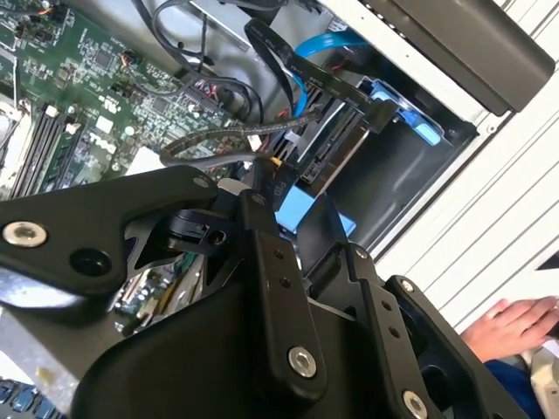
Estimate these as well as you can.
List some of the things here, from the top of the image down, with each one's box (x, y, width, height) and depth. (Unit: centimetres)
- green motherboard: [0, 0, 245, 199], 32.3 cm
- black flat power cable: [245, 18, 152, 115], 14.5 cm

